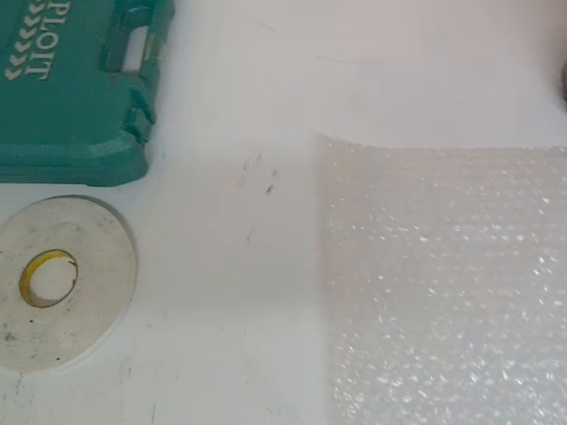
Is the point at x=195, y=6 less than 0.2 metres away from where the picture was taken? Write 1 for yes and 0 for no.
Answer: 0
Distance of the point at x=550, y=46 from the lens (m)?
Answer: Somewhere near 0.439 metres.
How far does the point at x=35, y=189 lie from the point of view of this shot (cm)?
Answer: Roughly 39.1 centimetres from the viewpoint.
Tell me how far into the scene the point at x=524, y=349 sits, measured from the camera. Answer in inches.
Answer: Around 13.0 inches.
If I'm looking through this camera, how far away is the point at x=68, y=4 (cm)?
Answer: Around 40.3 centimetres.
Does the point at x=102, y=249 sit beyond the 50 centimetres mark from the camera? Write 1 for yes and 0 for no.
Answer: 0
